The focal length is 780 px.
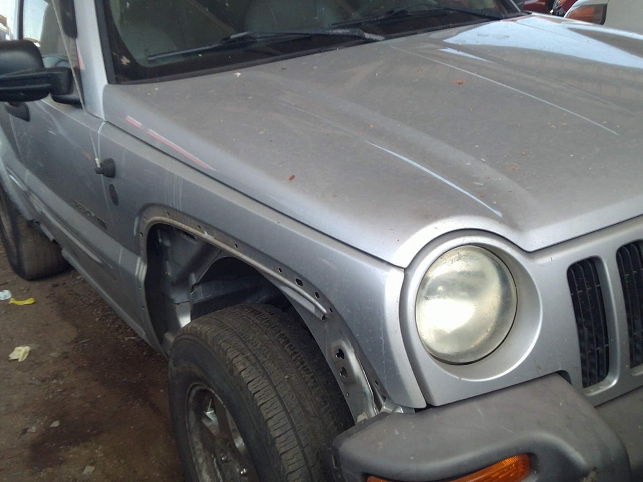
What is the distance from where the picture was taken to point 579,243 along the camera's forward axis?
167cm

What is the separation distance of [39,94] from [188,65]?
528 millimetres

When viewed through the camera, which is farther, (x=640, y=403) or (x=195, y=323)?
(x=195, y=323)

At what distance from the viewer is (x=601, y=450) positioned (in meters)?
1.54

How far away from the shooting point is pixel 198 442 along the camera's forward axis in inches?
91.3

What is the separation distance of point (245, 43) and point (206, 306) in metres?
0.90

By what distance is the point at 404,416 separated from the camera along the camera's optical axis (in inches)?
62.6

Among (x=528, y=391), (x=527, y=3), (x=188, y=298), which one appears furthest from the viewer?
(x=527, y=3)

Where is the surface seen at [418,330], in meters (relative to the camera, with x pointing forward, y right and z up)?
(1.57, 0.19, -0.18)

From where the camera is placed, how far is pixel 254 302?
2.27m

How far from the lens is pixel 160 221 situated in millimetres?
2244

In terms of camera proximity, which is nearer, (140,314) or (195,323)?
(195,323)

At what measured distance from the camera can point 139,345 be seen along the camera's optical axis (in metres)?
3.82

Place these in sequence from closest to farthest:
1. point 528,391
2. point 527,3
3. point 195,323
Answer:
point 528,391, point 195,323, point 527,3

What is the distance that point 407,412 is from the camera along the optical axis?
1.60 metres

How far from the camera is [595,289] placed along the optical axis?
171 cm

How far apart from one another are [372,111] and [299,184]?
0.43m

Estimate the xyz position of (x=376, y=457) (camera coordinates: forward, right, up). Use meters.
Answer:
(1.54, 0.11, -0.42)

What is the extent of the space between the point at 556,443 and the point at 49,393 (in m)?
2.60

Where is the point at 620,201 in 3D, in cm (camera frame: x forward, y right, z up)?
(173, 68, 9)

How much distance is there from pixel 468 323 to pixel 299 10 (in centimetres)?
164

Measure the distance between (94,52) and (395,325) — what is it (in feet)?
5.15

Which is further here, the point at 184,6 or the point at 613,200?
the point at 184,6
